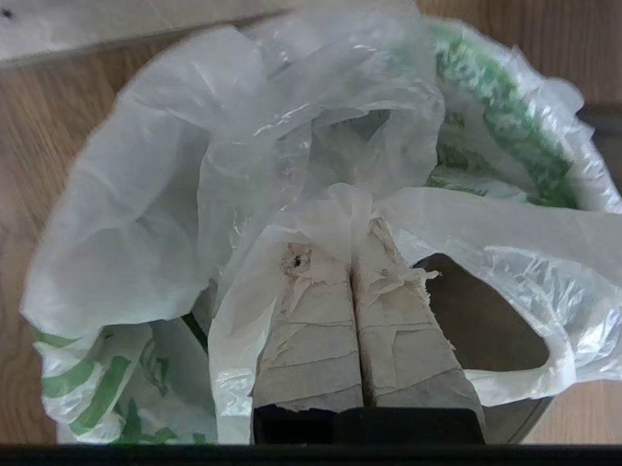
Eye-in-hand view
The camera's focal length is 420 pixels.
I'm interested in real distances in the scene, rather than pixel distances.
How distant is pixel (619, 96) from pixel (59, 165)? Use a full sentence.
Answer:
Going straight from pixel (59, 165) to pixel (619, 96) covers 66.4 centimetres.
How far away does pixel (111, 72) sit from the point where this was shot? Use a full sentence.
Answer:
Looking through the camera, pixel (111, 72) is about 38.0 centimetres away.
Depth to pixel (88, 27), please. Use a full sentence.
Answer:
The estimated depth of pixel (88, 27) from the camera is 36.8 centimetres.
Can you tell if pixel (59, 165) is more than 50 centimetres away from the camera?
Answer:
no
